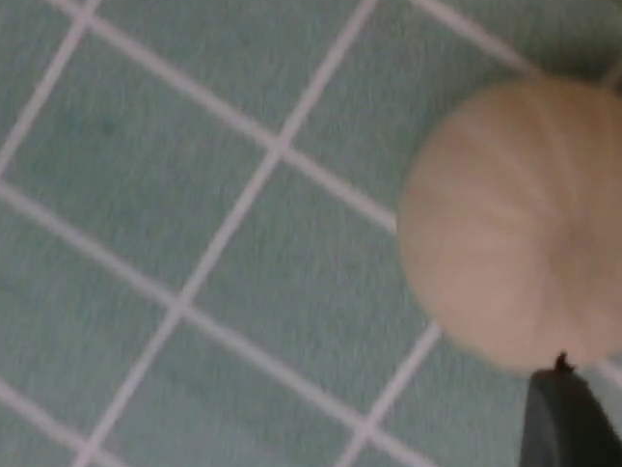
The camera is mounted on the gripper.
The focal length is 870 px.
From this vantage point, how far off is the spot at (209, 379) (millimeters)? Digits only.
209
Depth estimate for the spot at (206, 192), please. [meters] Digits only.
0.203
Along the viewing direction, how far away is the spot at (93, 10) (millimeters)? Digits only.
201
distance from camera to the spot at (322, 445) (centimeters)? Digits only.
20.6
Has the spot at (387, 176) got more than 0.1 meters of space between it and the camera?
Yes.
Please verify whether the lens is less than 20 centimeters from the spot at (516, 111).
Yes.
